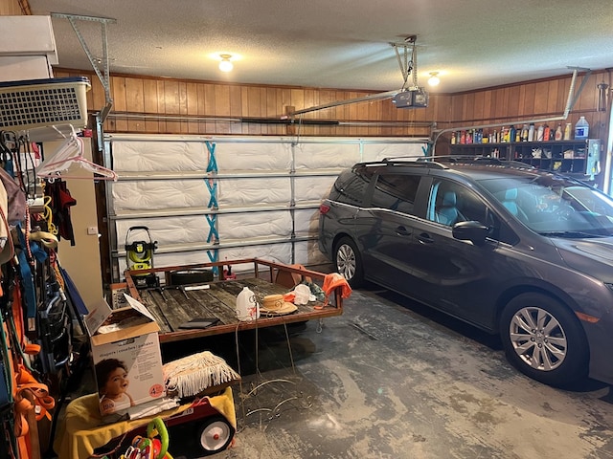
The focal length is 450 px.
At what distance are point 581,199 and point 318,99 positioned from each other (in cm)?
432

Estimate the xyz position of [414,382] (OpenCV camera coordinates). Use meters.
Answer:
(0.82, 1.17, 3.44)

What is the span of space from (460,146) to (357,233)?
10.9 feet

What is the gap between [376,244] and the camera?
5188 millimetres

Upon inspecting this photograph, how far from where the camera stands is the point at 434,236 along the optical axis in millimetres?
4352

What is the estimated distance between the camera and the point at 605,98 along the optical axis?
587cm

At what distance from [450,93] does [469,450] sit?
673 centimetres

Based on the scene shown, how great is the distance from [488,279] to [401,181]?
168 cm

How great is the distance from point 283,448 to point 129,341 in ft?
3.58

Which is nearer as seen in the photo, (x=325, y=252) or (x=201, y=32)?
(x=201, y=32)

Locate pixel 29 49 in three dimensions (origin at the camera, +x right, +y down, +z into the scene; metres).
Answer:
(-1.18, -0.77, 1.92)

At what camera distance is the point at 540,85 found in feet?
21.7

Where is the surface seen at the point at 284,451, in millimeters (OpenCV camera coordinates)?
(-125, 1290, 2623)

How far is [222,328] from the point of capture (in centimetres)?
323

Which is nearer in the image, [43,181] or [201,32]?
[43,181]

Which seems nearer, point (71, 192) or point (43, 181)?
point (43, 181)

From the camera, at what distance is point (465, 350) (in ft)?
13.1

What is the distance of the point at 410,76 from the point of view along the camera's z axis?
645 centimetres

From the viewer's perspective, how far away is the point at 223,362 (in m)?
2.78

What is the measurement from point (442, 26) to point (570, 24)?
1.07 m

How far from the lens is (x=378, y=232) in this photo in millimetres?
5137

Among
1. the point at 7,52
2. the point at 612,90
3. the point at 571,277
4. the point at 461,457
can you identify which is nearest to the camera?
the point at 7,52

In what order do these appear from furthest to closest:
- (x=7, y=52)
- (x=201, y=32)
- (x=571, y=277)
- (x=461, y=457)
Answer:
1. (x=201, y=32)
2. (x=571, y=277)
3. (x=461, y=457)
4. (x=7, y=52)
